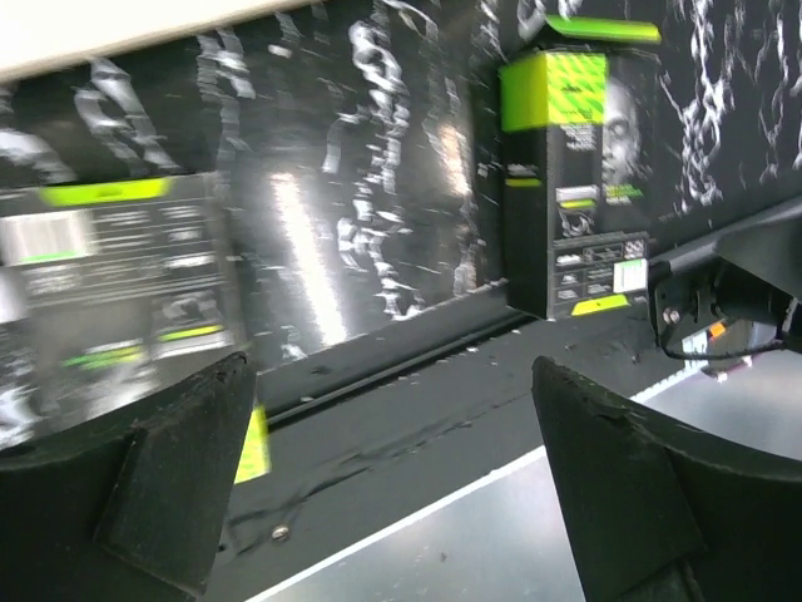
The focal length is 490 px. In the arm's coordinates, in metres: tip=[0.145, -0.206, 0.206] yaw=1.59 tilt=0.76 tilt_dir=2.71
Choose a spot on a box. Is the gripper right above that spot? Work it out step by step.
Box: at (580, 93)
Spot straight below the gripper: (284, 278)
Error right in the image: about 0.191 m
Error up in the image: about 0.126 m
Image right, in the arm's axes = (cos(yaw), sin(yaw)) = (cos(1.59), sin(1.59)) = (-0.019, 1.000)
Image up, in the arm's axes = (-sin(yaw), cos(yaw)) = (-1.000, -0.019)
Move = error right * image right + error up * image up = 0.191 * (-0.019, 1.000) + 0.126 * (-1.000, -0.019) = (-0.130, 0.189) m
Goal = tip + move = (0.145, -0.206) + (-0.130, 0.189) = (0.015, -0.017) m
Distance to move = sqrt((-0.130)^2 + 0.189^2) = 0.229 m
Lined up (within 0.02 m)? 0.229 >= 0.02, so no
